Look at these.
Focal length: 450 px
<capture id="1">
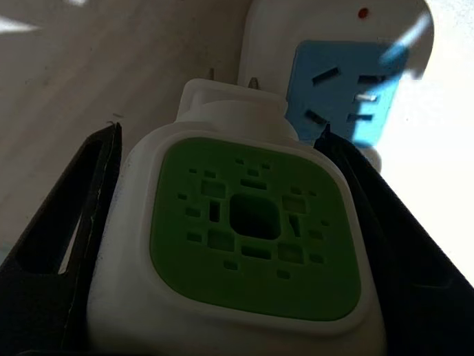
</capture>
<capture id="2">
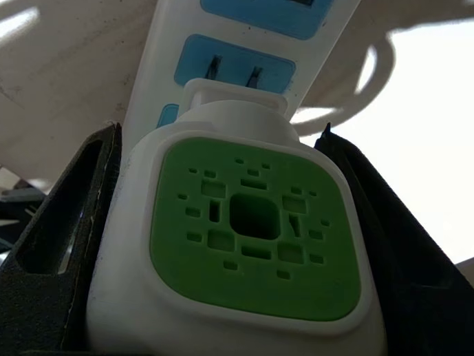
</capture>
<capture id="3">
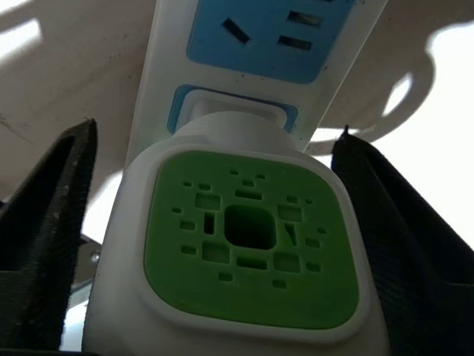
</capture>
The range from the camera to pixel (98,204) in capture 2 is 9.8 centimetres.
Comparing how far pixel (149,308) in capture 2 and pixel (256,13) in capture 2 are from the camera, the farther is pixel (256,13) in capture 2.
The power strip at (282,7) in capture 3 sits 10.3 centimetres from the camera.
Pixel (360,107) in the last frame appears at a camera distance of 15.9 centimetres.
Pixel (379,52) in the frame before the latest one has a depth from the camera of 16.3 centimetres.
